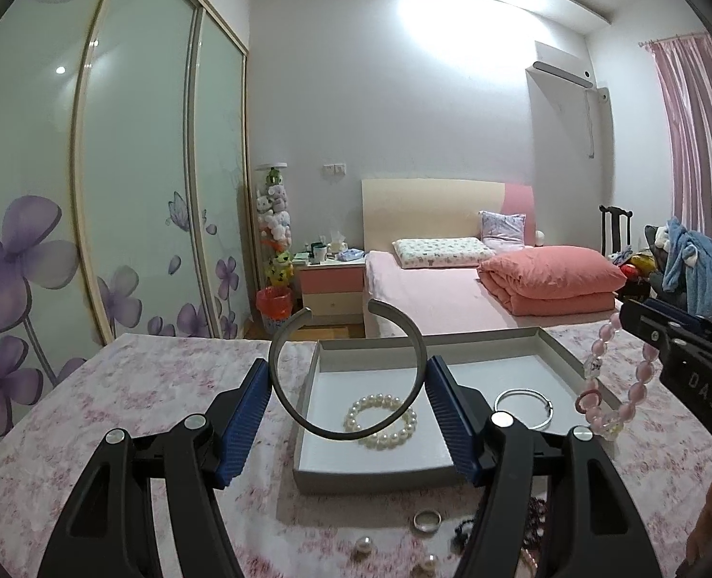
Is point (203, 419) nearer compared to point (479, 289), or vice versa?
point (203, 419)

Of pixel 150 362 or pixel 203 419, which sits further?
pixel 150 362

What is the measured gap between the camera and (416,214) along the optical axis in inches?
84.53

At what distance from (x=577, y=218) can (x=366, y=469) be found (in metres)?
3.056

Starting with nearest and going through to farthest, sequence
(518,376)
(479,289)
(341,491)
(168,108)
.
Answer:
(341,491) → (518,376) → (168,108) → (479,289)

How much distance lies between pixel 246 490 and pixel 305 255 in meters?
1.971

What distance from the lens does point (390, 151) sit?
2.073m

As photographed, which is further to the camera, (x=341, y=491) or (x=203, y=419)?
(x=341, y=491)

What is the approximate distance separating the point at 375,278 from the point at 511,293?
789mm

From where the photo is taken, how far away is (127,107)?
70.1cm

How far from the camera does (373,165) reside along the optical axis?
6.904ft

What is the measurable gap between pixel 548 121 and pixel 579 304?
1.969 m

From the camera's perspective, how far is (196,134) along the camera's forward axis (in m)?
1.231

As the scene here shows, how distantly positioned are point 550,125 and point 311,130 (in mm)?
2165

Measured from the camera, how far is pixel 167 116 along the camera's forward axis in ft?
3.233

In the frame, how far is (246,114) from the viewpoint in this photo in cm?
192.4

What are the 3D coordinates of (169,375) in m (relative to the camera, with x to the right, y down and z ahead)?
(-0.259, 0.121, 0.338)

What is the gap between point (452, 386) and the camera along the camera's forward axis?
92mm

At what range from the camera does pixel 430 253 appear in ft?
6.034

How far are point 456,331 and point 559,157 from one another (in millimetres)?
2256

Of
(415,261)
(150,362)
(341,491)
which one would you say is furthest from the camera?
(415,261)

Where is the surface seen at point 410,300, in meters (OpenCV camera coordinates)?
(0.259, 0.054, 1.382)

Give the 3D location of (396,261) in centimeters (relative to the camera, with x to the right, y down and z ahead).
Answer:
(27.4, -18.8, 198.3)
